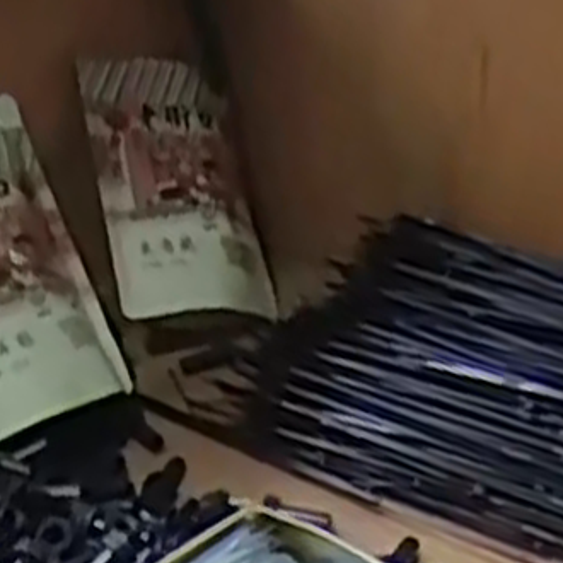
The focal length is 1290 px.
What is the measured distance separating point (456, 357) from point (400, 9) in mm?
274

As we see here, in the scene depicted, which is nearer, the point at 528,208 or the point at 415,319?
the point at 415,319

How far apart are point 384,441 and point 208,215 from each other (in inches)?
10.04

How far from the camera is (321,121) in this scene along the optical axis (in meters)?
1.018

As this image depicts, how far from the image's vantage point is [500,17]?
0.836 meters

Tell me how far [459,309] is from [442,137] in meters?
0.198

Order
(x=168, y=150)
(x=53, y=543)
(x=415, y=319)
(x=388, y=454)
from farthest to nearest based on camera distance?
(x=168, y=150) > (x=415, y=319) > (x=388, y=454) > (x=53, y=543)

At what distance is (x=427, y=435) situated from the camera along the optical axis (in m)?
0.727

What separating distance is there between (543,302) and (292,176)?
27.3 centimetres

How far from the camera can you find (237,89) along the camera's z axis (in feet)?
3.345

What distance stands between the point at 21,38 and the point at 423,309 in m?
0.320

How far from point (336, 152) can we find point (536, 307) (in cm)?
28.2

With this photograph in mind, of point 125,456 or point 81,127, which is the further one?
point 81,127

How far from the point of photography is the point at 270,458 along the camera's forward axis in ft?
2.504

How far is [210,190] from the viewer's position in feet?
3.070

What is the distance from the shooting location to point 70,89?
2.919 feet

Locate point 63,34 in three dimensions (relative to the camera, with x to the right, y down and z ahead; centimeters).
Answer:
(-14.9, -16.8, 89.4)

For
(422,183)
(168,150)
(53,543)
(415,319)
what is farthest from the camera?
(422,183)

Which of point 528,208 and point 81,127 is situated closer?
point 81,127

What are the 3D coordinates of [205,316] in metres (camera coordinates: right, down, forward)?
(-0.053, 0.024, 0.893)

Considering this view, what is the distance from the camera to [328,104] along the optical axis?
1.008 m

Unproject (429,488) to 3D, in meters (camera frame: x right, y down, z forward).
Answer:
(0.081, 0.113, 0.699)

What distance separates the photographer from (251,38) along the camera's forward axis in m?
0.984
